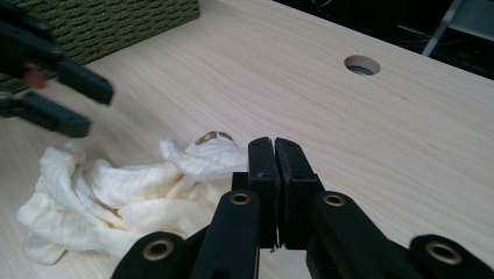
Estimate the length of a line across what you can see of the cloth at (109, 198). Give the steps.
Actual span ~ 14.3 cm
Edges: (21, 206), (216, 189)
Span in pixels = sqrt((216 - 21)**2 + (206 - 189)**2) = 196 px
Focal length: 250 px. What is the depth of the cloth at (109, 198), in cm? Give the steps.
Distance from the camera = focal length * actual span / span in pixels = 250 * 14.3 / 196 = 18.2 cm
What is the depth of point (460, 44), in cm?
155.2
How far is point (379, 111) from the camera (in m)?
0.30
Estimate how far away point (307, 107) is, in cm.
29.9
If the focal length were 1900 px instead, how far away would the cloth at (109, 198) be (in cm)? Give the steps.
Distance from the camera = focal length * actual span / span in pixels = 1900 * 14.3 / 196 = 138.6 cm
